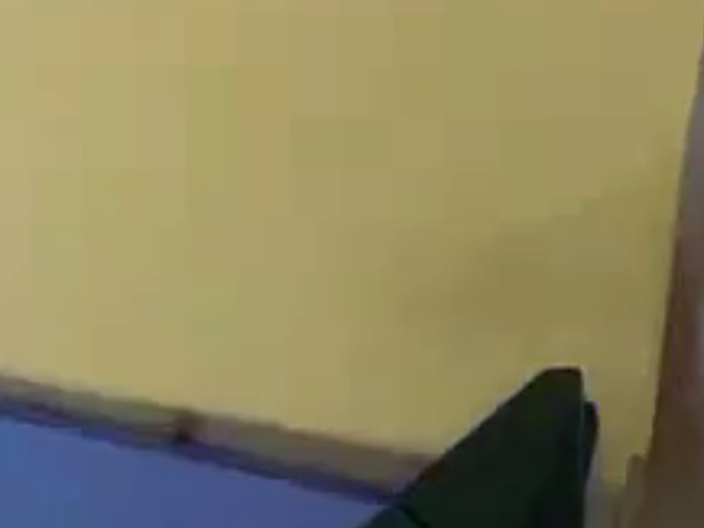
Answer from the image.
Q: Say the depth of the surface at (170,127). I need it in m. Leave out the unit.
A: 0.129
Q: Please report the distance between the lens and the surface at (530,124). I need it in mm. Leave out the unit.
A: 117
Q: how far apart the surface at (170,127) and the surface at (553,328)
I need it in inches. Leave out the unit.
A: 2.0
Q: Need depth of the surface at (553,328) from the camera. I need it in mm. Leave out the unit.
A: 116
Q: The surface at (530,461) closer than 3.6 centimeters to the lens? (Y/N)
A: N
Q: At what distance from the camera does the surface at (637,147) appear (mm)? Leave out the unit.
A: 114
